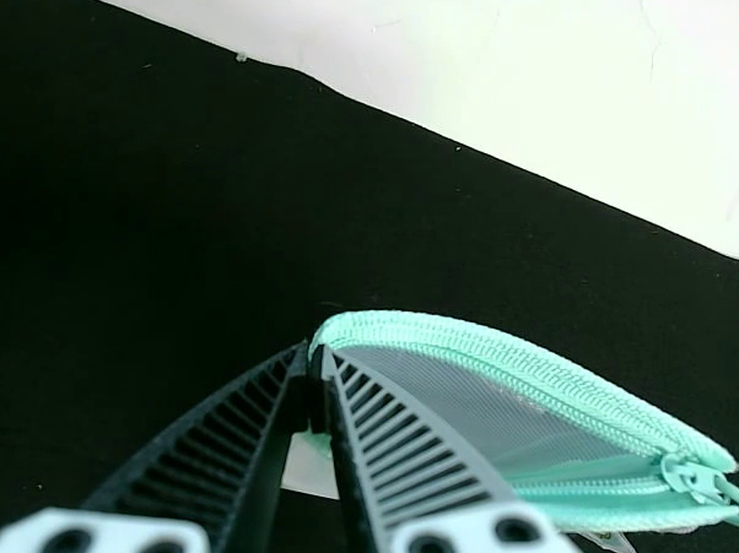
Q: Taking 46 mm as the threshold, is the spot at x=378, y=435 beyond it from the camera? Yes or no?
A: yes
Q: How much distance separates the camera from the spot at x=658, y=11?
A: around 297 mm
Q: Find the difference in distance from the camera, the spot at x=685, y=281 versus the spot at x=95, y=216.
A: around 39 mm
Q: Tell me the distance from the viewpoint to the spot at x=192, y=229.
A: around 227 mm
